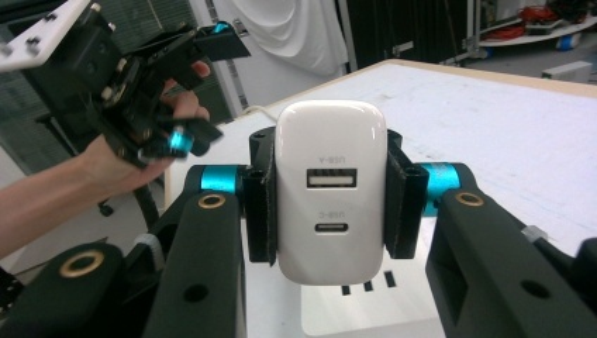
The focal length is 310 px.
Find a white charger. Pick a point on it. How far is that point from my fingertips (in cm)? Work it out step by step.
Where the fingertips would meet: at (322, 186), depth: about 11.2 cm
White charger: at (331, 190), depth: about 9.5 cm
Ahead = object depth - fingertip depth = 9.5 - 11.2 = -1.7 cm
Right of the fingertips: about 0.1 cm
Down from the fingertips: about 0.0 cm
Distance = sqrt(ahead^2 + right^2 + down^2) = sqrt((-1.7)^2 + 0.1^2 + 0.0^2) = 1.7 cm
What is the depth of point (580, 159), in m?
0.28
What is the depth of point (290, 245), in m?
0.10
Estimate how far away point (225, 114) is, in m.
2.02
